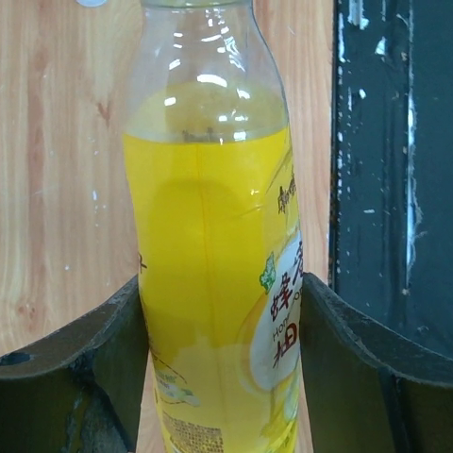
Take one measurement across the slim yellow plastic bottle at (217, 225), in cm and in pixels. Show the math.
True span ≈ 4.4 cm
Opposite edges: (138, 234), (298, 217)
Span in pixels = √((298 - 138)² + (234 - 217)²) = 161 px
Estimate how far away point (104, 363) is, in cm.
8.1
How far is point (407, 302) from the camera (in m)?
0.364
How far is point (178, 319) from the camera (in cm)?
11.2
